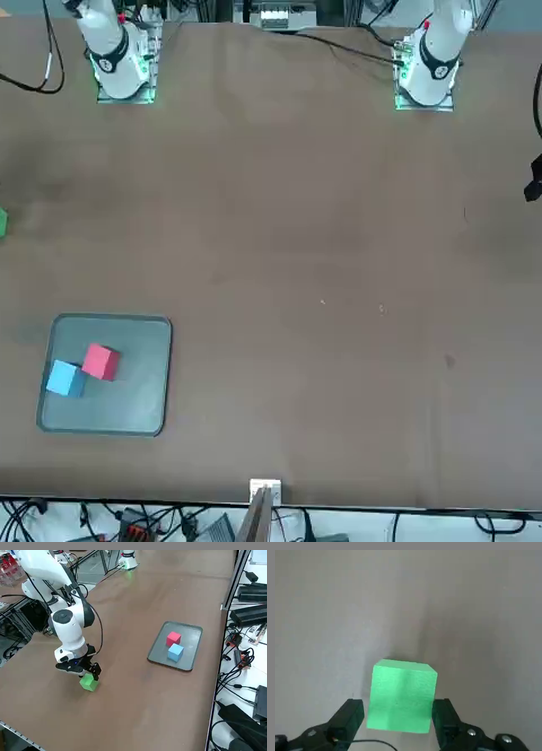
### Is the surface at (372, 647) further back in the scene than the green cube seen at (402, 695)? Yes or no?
yes

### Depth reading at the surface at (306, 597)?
0.201 m

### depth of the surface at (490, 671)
0.215 m

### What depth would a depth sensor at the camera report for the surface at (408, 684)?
0.151 m

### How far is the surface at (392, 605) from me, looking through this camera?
0.206 m

